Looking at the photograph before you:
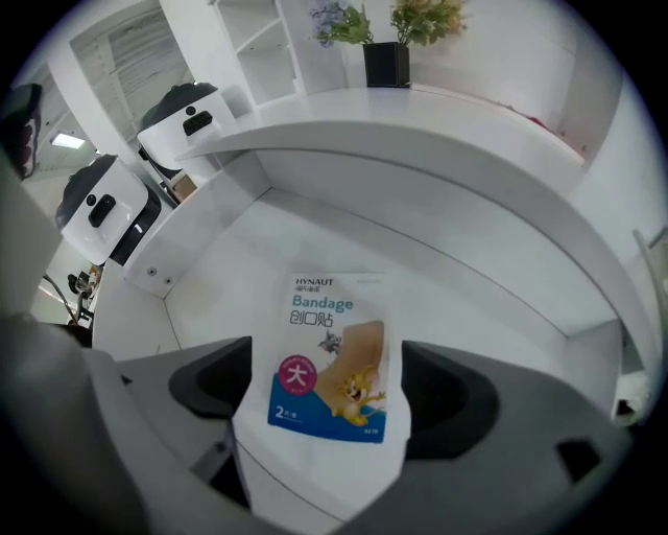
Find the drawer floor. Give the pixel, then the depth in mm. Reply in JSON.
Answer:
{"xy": [262, 252], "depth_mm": 206}

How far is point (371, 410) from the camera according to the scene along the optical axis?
10.3 cm

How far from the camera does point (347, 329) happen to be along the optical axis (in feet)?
0.465

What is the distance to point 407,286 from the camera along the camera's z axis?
0.150 metres

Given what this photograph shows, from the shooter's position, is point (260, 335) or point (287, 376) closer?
point (287, 376)

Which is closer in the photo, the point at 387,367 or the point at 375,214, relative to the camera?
the point at 387,367

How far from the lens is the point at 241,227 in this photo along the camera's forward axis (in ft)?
0.793

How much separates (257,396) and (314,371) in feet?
0.219

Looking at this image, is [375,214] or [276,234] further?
[276,234]

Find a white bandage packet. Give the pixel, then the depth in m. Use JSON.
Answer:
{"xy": [329, 361], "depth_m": 0.131}

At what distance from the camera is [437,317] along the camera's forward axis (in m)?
0.130

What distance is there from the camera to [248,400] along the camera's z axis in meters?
0.121

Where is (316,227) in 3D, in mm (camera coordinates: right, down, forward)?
(-13, -53, 209)

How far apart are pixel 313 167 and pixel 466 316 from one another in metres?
0.242

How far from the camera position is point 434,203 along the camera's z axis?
121mm

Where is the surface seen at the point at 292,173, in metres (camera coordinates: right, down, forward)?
(-0.051, -0.140, 0.216)

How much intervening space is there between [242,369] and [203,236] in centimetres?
24.6

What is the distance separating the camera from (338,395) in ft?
0.374

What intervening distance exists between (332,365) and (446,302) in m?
0.127
